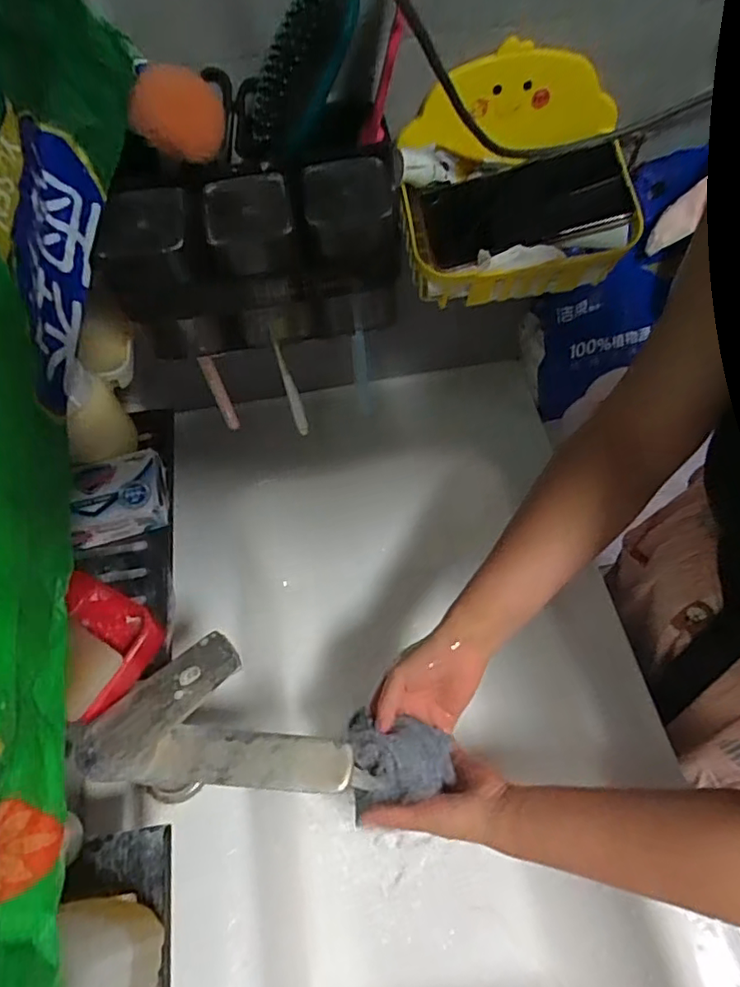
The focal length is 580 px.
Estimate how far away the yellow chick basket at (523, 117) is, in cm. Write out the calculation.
Endpoints: (516, 36), (516, 299)
Real size: about 21.8 cm
Size in pixels = 299 - 36 = 263 px
Distance from the camera = focal length * real size / size in pixels = 580 * 21.8 / 263 = 48.1 cm
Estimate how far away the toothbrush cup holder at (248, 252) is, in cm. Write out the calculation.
Endpoints: (102, 283), (399, 235)
Real size: about 23.1 cm
Size in pixels = sqrt((399 - 102)^2 + (283 - 235)^2) = 301 px
Distance from the camera = focal length * real size / size in pixels = 580 * 23.1 / 301 = 44.5 cm
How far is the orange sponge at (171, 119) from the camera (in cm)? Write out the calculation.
Endpoints: (177, 65), (177, 159)
Real size: about 6.1 cm
Size in pixels = 159 - 65 = 94 px
Distance from the camera = focal length * real size / size in pixels = 580 * 6.1 / 94 = 37.6 cm
